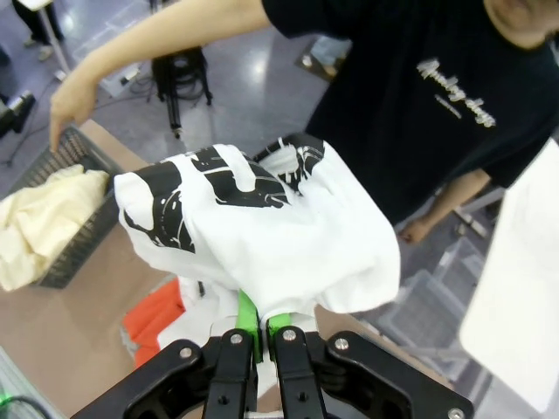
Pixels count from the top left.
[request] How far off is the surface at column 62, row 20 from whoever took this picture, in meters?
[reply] It's about 1.880 meters away.
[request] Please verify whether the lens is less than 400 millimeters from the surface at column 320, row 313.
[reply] no
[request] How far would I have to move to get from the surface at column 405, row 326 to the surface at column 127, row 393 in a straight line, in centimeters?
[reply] That's roughly 174.6 centimeters.
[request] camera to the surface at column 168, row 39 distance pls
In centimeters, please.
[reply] Roughly 39.0 centimeters from the viewpoint.
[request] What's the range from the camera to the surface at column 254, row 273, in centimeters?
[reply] About 13.0 centimeters.
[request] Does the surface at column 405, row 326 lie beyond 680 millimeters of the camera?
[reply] yes
